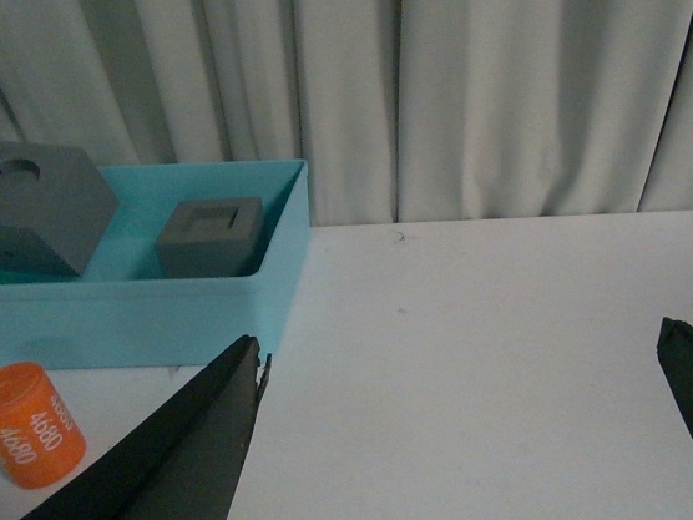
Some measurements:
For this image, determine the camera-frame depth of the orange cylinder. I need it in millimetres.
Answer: Around 340 mm.
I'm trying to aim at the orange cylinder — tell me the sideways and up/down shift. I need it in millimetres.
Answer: The offset is 255 mm to the left and 229 mm down.
